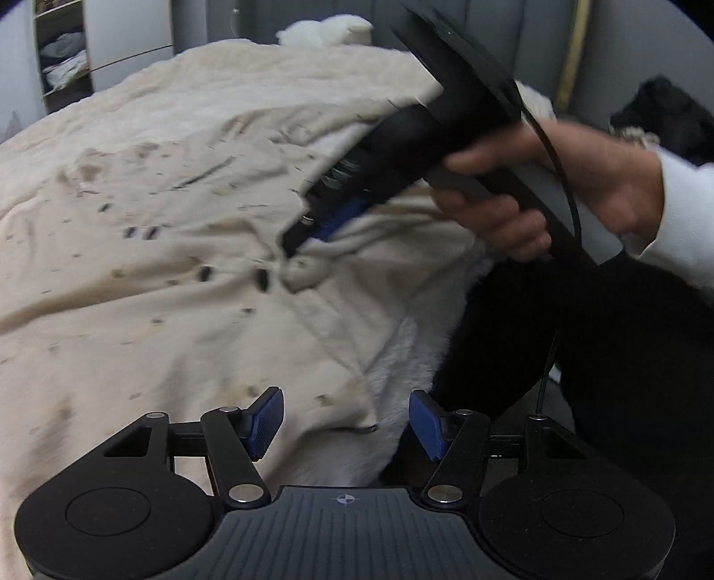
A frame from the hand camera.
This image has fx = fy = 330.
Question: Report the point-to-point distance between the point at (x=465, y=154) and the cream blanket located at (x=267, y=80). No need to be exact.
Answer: 926mm

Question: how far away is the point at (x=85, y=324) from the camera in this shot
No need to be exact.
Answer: 218mm

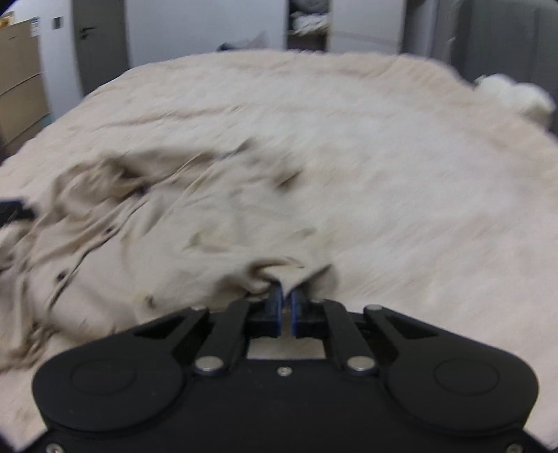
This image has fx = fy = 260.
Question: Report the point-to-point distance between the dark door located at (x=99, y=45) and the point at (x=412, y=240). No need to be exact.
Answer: 2733mm

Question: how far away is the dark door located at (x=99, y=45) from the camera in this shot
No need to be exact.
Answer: 1418mm

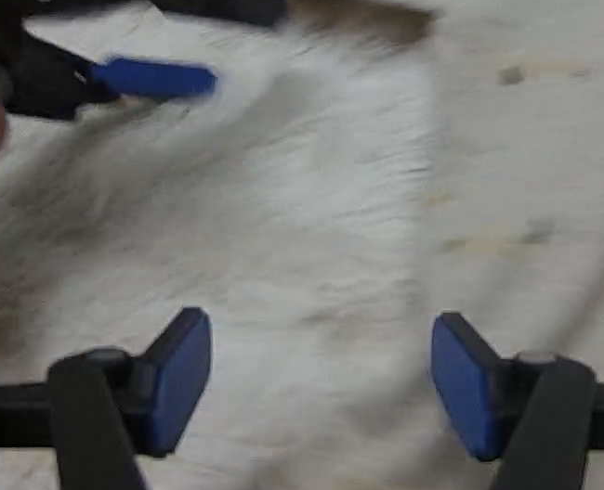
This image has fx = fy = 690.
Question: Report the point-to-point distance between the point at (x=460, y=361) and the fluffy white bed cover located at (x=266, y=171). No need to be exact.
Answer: 176mm

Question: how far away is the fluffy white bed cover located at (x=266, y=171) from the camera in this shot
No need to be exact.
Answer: 274mm

